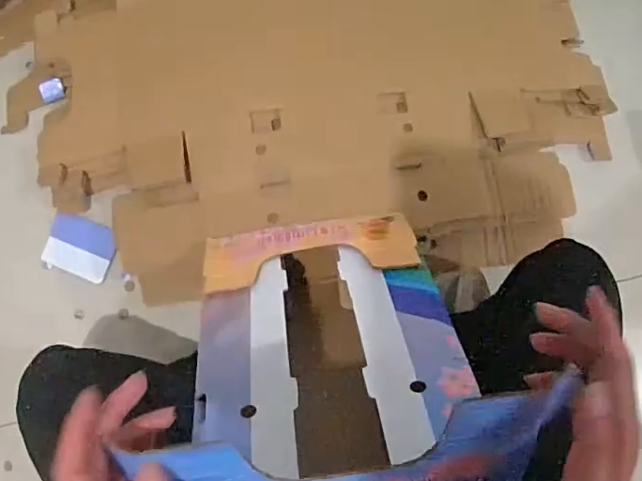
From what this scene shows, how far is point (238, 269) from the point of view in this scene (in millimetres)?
648

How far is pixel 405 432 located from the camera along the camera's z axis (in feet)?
1.44

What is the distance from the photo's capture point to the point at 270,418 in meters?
0.47

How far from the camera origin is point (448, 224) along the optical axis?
766 millimetres

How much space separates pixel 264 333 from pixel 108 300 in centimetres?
32.7

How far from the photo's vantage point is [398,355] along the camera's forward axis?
51.4cm

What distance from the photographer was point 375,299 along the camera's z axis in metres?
0.58

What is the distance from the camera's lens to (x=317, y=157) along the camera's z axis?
0.76m

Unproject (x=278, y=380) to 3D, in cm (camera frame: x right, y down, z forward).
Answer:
(-3.8, 12.4, 50.3)

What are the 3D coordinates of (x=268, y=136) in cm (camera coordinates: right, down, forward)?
(-6.9, -14.1, 76.6)

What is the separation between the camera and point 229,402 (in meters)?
0.49

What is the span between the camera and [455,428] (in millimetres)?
334

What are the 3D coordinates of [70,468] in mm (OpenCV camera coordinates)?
(-144, 126, 288)
